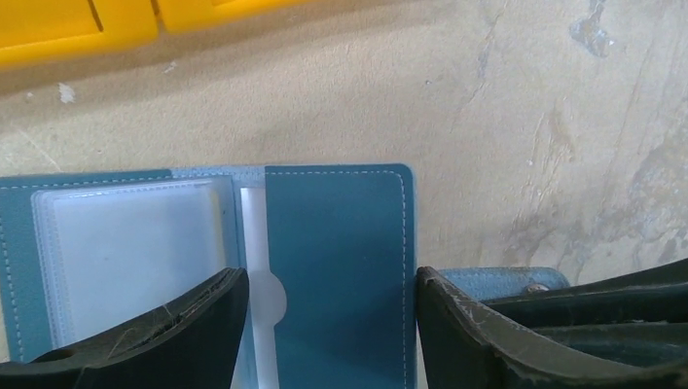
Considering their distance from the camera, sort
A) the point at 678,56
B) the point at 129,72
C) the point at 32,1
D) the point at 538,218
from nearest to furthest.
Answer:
1. the point at 32,1
2. the point at 129,72
3. the point at 538,218
4. the point at 678,56

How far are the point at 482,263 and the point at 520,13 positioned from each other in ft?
0.45

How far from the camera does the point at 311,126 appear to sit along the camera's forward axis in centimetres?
18.7

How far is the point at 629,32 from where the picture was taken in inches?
10.14

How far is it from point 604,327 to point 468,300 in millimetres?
52

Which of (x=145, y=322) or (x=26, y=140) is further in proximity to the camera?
(x=26, y=140)

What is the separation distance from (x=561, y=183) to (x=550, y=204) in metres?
0.01

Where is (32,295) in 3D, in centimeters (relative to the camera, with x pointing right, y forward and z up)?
(-10.9, 14.6, -3.5)

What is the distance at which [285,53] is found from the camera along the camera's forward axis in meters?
0.18

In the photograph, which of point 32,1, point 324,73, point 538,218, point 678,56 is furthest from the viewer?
point 678,56

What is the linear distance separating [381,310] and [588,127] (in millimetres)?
194

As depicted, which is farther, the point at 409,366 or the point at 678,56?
the point at 678,56

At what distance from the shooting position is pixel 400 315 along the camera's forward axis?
0.447 ft

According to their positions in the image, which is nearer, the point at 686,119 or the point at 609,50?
the point at 609,50

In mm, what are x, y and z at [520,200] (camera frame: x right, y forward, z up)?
(100, 236, -4)

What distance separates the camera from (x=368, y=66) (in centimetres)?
19.4

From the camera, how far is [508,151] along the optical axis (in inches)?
9.05

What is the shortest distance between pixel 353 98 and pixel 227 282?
10.6cm

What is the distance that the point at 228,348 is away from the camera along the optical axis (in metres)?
0.12

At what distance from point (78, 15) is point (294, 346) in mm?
124

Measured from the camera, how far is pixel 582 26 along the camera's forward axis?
243mm

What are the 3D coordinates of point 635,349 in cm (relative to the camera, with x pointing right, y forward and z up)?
(7.7, 10.7, -4.1)

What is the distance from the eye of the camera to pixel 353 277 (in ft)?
0.46
